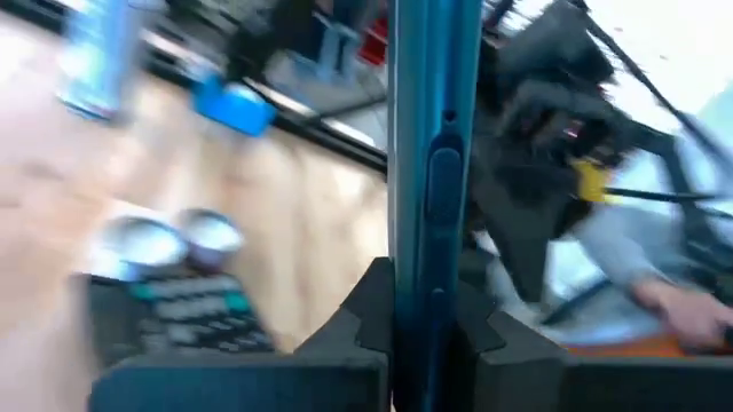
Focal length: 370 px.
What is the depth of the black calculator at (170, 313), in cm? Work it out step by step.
Physical size: about 13.5 cm
Edges: (89, 321), (251, 306)
Size in pixels = sqrt((251 - 89)^2 + (321 - 306)^2) = 163 px
Depth = focal length * physical size / size in pixels = 370 * 13.5 / 163 = 30.6 cm
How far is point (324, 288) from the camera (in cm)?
46.9
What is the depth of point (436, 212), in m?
0.064
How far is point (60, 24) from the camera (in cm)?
56.8
